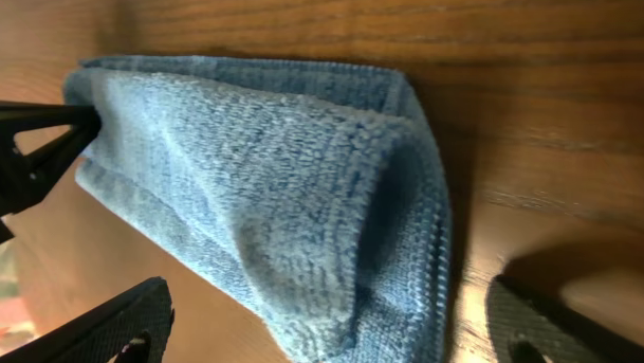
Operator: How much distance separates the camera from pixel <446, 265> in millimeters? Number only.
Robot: 99
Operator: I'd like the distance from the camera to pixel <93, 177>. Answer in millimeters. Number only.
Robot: 266
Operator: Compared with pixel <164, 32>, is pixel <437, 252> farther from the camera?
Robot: No
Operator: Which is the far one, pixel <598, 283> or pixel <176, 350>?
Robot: pixel <176, 350>
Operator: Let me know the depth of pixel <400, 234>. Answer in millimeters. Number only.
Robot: 101
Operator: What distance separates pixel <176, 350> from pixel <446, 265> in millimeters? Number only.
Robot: 234
